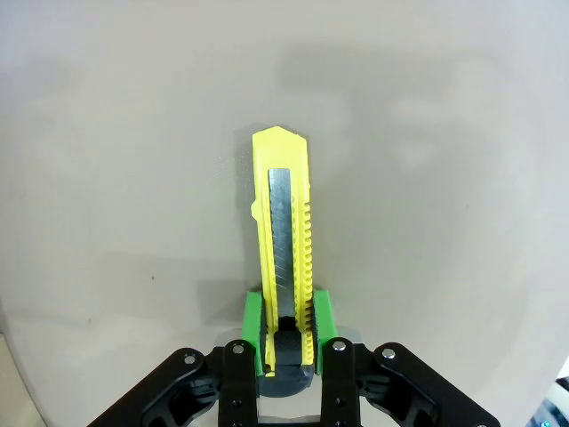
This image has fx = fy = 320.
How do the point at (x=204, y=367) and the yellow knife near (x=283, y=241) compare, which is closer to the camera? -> the point at (x=204, y=367)
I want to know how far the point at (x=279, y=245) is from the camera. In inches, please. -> approx. 5.1 inches
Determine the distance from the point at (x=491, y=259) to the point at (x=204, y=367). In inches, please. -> approx. 6.2 inches
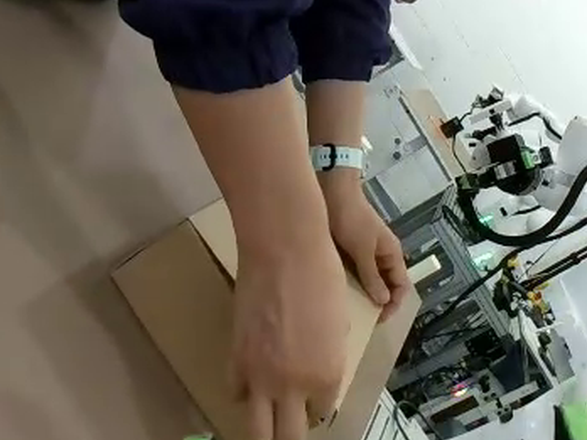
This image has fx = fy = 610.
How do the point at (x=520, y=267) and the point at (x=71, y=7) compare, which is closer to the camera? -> the point at (x=71, y=7)
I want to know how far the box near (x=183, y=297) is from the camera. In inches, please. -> approx. 17.6 inches
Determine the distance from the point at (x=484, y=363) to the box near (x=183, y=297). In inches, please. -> approx. 100.3 inches
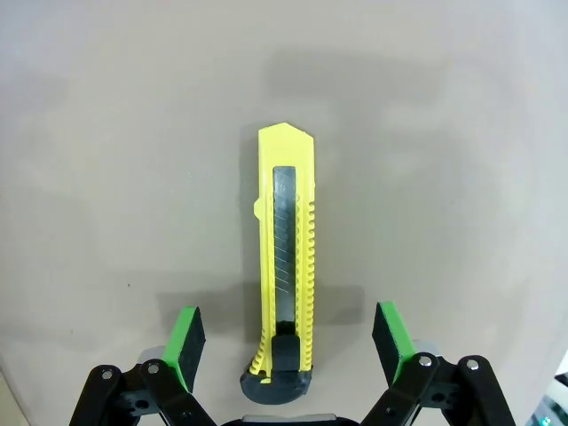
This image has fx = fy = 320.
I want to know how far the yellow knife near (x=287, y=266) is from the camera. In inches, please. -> approx. 5.6 inches
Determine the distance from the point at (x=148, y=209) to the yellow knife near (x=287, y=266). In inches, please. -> approx. 2.7 inches
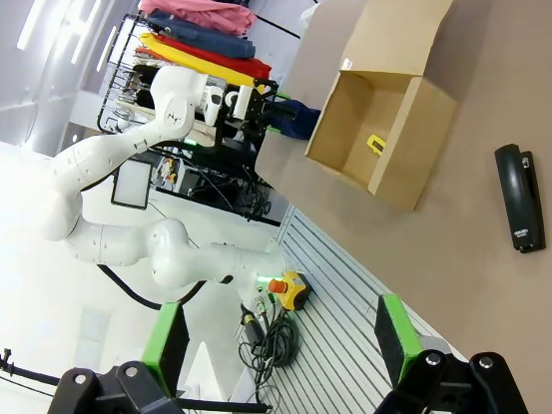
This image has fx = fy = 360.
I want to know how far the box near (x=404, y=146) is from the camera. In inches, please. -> approx. 18.6 inches
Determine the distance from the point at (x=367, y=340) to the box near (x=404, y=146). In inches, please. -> approx. 17.1 inches
